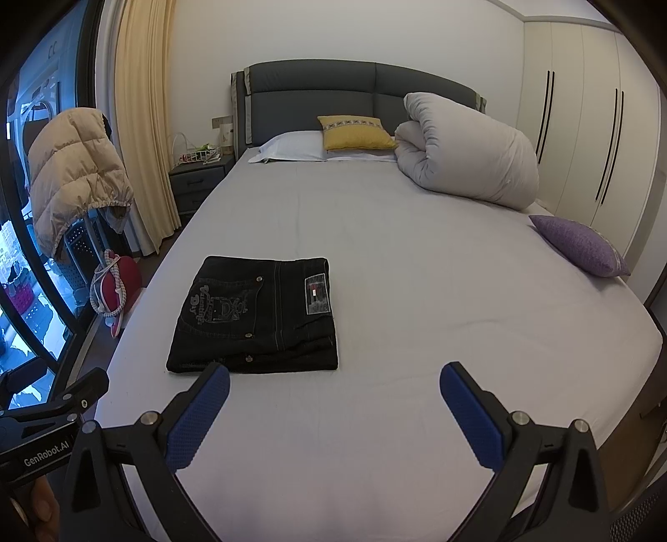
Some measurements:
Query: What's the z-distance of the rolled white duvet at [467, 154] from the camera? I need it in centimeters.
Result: 79.3 centimeters
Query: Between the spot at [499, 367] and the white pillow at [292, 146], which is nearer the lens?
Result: the spot at [499, 367]
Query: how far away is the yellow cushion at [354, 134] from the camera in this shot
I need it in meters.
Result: 1.261 meters
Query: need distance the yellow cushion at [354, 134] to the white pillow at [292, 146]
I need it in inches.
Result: 14.3 inches
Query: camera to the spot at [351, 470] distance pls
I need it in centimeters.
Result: 24.0 centimeters
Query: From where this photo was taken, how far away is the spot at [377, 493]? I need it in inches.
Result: 8.5 inches
